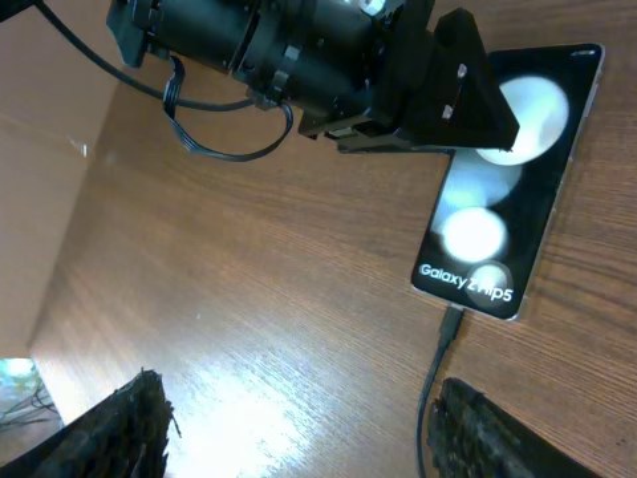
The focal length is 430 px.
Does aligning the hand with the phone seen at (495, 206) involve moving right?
Yes
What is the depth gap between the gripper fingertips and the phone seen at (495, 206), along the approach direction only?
About 0.176 m
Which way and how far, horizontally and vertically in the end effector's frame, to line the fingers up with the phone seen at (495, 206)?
0.116 m to the right, 0.021 m down
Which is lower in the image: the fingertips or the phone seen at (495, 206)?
The fingertips
